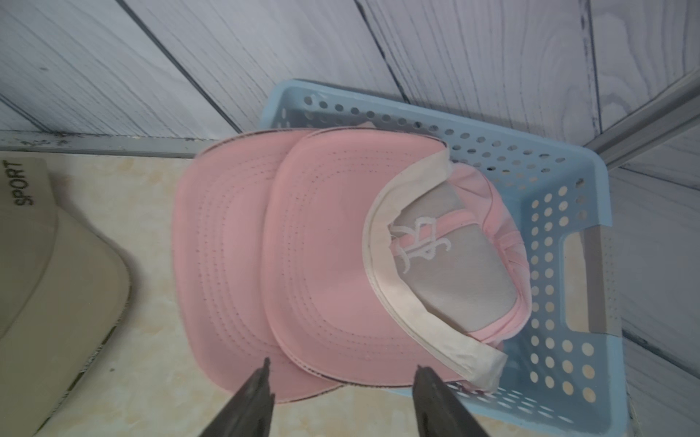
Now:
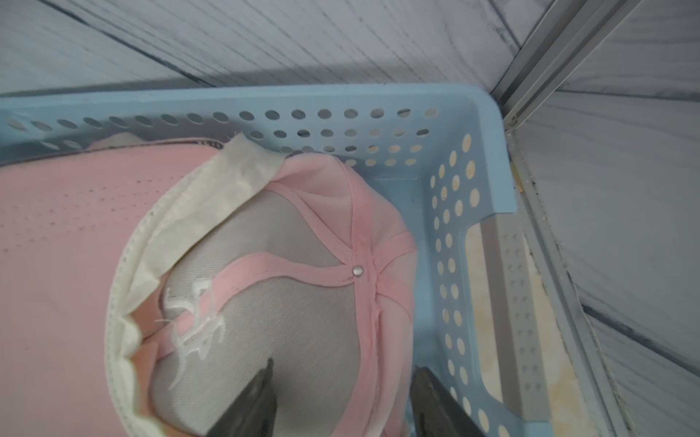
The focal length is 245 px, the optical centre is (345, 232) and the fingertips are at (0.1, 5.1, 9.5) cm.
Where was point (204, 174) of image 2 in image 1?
[430, 158]
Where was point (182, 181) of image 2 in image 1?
[423, 159]
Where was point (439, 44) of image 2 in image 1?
[554, 118]
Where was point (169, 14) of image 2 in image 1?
[426, 64]
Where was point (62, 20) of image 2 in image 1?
[374, 53]
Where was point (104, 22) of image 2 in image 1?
[393, 60]
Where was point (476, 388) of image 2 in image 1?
[562, 329]
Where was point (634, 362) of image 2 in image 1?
[645, 366]
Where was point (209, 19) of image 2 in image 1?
[442, 72]
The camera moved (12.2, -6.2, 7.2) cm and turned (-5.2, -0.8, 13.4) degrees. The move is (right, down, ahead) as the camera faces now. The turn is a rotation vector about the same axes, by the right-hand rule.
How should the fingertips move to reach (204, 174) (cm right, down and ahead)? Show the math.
Match in image 1: (430, 158)
Lens distortion: small
Corrected for the turn = (430, 158) rotated by (5.2, 0.8, -13.4) degrees = (414, 114)
Disparity in x = 414 - 204 = 210 px
Pixels from centre = 414 - 345 = 69 px
Depth = (focal length * move right - pixels from centre * move ahead) / disparity = (245 * 12.2 - 69 * 7.2) / 210 = (2989 - 496.8) / 210 = 2492.2 / 210 = 11.9 cm
Right of the camera ~ -6.8 cm
Down from the camera ~ -2.6 cm
From the fingertips = (right, down, depth) - fingertips = (-6.8, -2.6, 11.9) - (0.1, 5.1, 9.5) = (-6.9, -7.7, 2.4) cm
Would the fingertips close on that exact spot? no
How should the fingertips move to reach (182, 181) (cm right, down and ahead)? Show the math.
Match in image 1: (423, 159)
Lens distortion: small
Corrected for the turn = (423, 159) rotated by (5.2, 0.8, -13.4) degrees = (407, 116)
Disparity in x = 407 - 182 = 225 px
Pixels from centre = 407 - 345 = 62 px
Depth = (focal length * move right - pixels from centre * move ahead) / disparity = (245 * 12.2 - 62 * 7.2) / 225 = (2989 - 446.4) / 225 = 2542.6 / 225 = 11.3 cm
Right of the camera ~ -7.5 cm
Down from the camera ~ -2.2 cm
From the fingertips = (right, down, depth) - fingertips = (-7.5, -2.2, 11.3) - (0.1, 5.1, 9.5) = (-7.6, -7.3, 1.8) cm
Would the fingertips close on that exact spot? no
